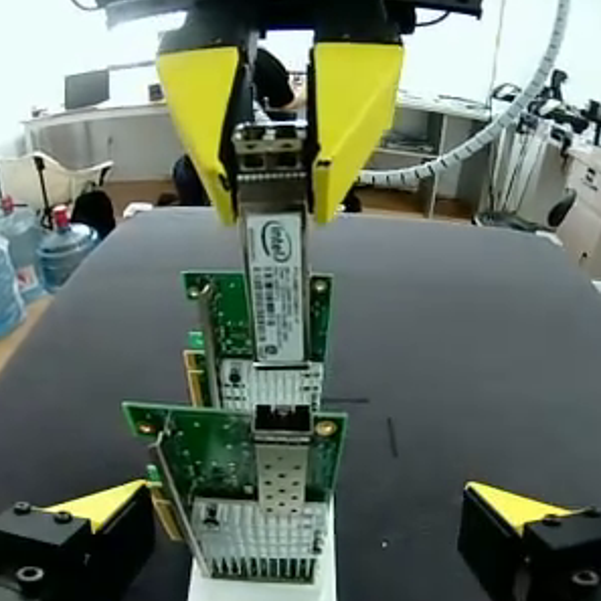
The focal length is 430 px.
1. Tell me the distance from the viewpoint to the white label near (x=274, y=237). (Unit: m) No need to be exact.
0.11 m
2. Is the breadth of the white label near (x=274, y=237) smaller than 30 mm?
yes
